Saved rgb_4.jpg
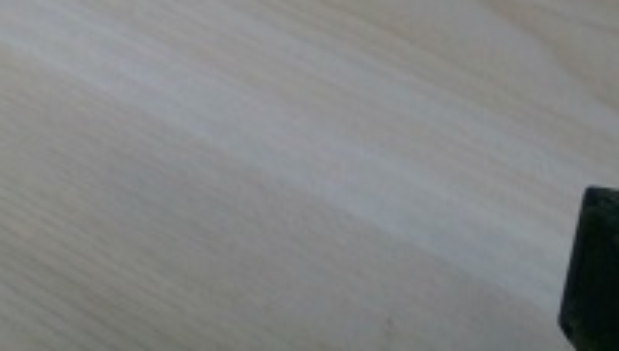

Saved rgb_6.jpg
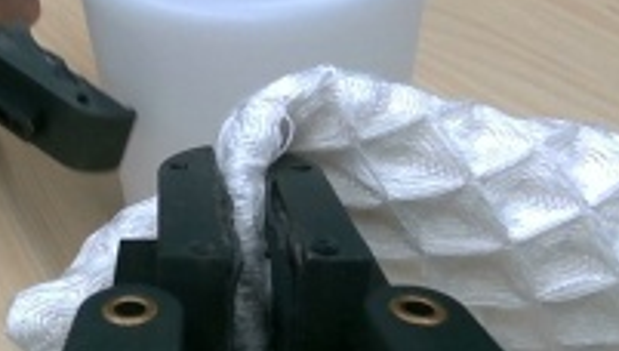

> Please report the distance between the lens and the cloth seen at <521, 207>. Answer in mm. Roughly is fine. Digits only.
107
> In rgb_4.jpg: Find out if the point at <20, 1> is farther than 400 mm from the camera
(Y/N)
N
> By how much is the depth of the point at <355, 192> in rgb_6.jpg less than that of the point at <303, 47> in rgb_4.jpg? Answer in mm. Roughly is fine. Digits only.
43
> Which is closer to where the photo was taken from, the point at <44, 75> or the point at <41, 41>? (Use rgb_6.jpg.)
point at <44, 75>
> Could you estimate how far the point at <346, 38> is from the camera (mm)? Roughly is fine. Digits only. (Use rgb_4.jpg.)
157
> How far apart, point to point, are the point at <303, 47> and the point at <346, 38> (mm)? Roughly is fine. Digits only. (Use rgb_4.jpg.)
10
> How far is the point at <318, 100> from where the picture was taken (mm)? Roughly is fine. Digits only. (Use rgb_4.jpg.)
148
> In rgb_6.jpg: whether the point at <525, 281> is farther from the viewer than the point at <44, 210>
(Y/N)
N
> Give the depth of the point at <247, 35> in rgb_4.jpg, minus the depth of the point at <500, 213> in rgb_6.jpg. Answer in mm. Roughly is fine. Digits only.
48
